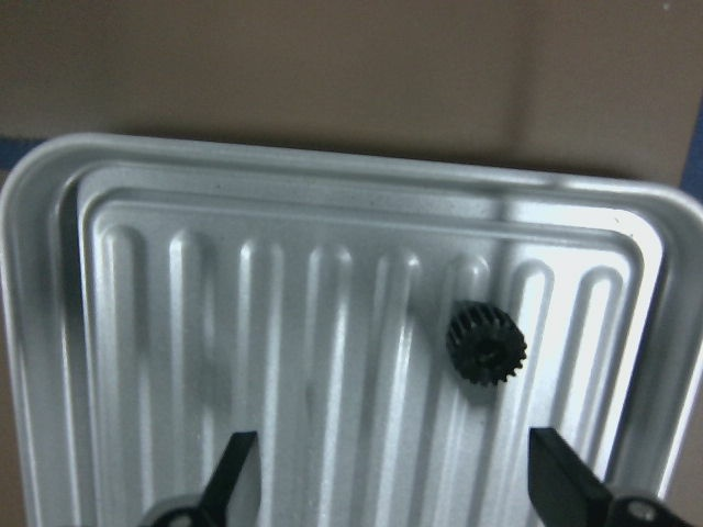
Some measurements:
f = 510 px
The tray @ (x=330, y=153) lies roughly 9.2cm from the fingertips.
